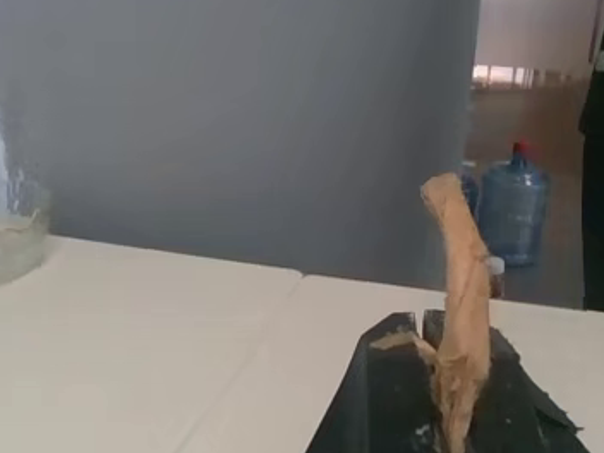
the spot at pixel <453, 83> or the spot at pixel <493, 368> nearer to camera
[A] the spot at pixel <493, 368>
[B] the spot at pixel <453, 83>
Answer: A
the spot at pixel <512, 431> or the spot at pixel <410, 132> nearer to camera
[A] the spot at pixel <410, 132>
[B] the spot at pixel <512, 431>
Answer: B
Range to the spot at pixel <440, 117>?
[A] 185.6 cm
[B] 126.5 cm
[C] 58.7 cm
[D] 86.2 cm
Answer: D
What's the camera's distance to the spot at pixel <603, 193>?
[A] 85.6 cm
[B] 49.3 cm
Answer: A
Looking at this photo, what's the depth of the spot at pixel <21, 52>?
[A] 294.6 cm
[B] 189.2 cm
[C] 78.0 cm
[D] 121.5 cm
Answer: C
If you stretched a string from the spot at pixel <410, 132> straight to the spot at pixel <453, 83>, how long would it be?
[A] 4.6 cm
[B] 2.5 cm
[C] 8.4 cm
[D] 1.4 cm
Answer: C
